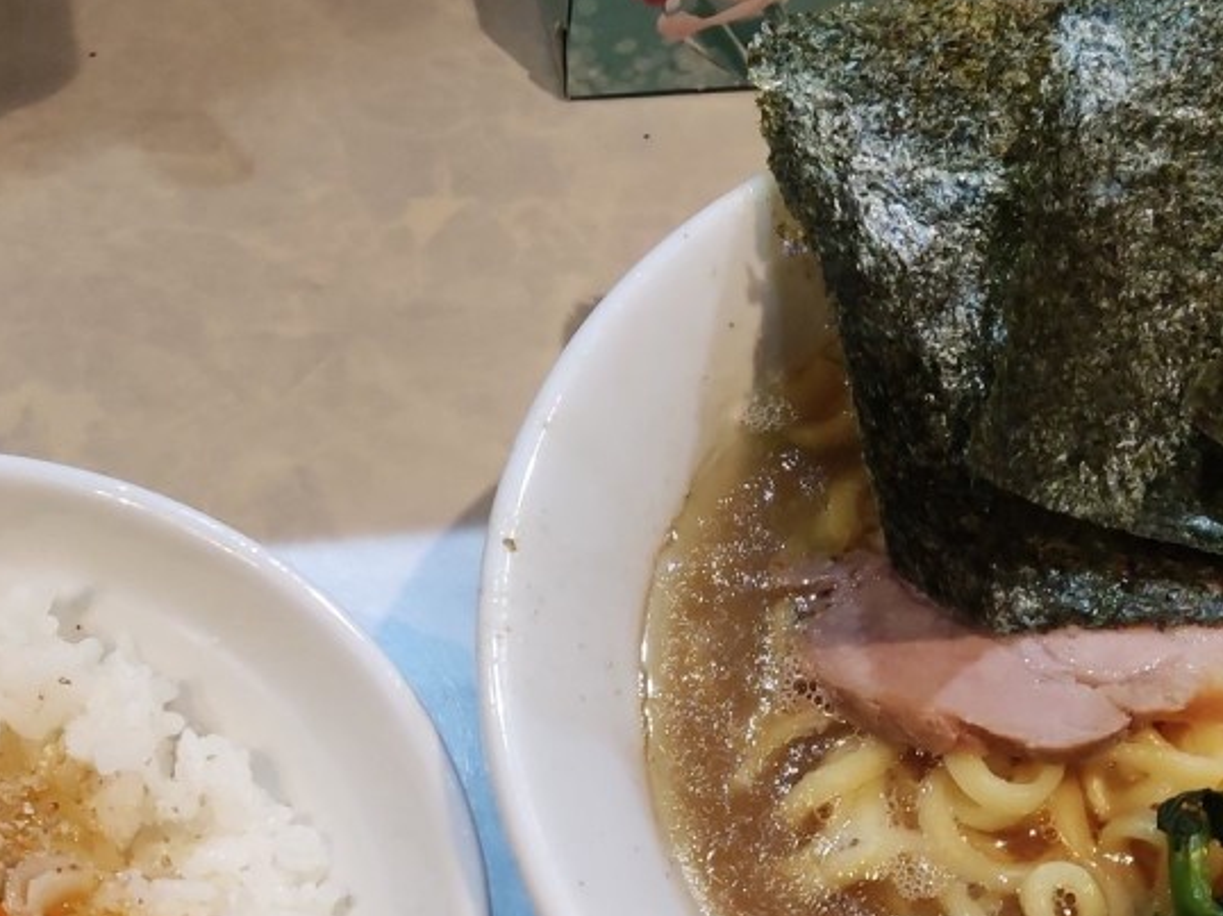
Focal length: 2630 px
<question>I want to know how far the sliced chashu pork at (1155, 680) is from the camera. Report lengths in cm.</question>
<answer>35.0cm</answer>
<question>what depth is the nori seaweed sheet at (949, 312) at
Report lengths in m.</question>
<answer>0.341m</answer>
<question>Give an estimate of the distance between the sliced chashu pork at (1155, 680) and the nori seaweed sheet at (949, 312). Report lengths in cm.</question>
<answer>5.6cm</answer>
